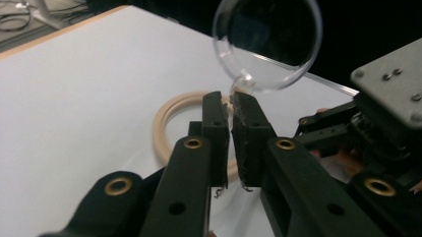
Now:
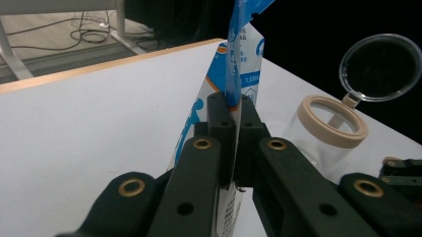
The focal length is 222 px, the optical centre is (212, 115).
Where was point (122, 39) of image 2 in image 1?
[48, 19]
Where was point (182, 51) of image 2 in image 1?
[54, 39]
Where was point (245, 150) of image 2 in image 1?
on the gripper
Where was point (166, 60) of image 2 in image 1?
[22, 60]
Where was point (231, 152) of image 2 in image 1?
on the gripper
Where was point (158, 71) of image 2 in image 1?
[2, 83]
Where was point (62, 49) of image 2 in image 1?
out of view
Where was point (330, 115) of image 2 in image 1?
hidden
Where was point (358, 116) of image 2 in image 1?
hidden
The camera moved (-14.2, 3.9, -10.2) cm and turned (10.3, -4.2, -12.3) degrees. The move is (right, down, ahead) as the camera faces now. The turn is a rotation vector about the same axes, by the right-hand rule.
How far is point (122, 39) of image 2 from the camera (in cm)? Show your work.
Same point in image 1: (48, 19)
Lens distortion: small
With the camera's turn undone = (48, 19) rotated by (-10.3, 4.2, 12.3) degrees = (99, 39)
Shift in x = 99 - 122 = -23 px
Pixels from centre = 99 - 212 = -113 px
Depth = (focal length * move right - pixels from centre * move ahead) / shift = (222 * (-14.2) - (-113) * (-10.2)) / (-23) = (-3152.4 - 1152.6) / (-23) = -4305 / (-23) = 187.2 cm
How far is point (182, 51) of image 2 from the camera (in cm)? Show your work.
Same point in image 1: (54, 39)
Lens distortion: small
With the camera's turn undone = (54, 39) rotated by (-10.3, 4.2, 12.3) degrees = (98, 57)
Shift in x = 98 - 182 = -84 px
Pixels from centre = 98 - 212 = -114 px
Depth = (focal length * move right - pixels from centre * move ahead) / shift = (222 * (-14.2) - (-114) * (-10.2)) / (-84) = (-3152.4 - 1162.8) / (-84) = -4315.2 / (-84) = 51.4 cm
